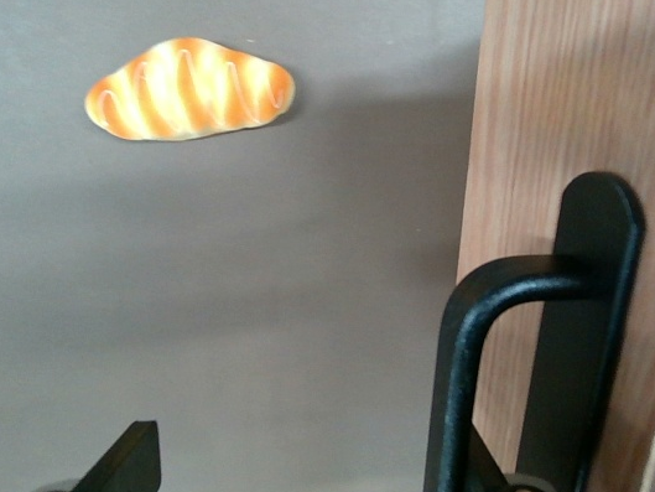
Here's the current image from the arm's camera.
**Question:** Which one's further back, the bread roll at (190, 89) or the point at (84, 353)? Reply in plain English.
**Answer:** Between the point at (84, 353) and the bread roll at (190, 89), the one that lies farther from the camera is the point at (84, 353).

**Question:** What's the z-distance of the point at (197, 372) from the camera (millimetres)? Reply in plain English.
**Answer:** The point at (197, 372) sits 408 mm from the camera.

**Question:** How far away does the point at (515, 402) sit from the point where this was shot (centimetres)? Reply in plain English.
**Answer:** Relative to the camera, the point at (515, 402) sits at a depth of 16.1 cm.

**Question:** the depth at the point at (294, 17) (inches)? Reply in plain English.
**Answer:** The estimated depth of the point at (294, 17) from the camera is 13.0 in.

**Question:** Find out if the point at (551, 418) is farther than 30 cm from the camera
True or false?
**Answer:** false

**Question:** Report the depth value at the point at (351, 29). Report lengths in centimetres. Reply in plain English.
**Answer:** In this image, the depth of the point at (351, 29) is roughly 33.6 cm.

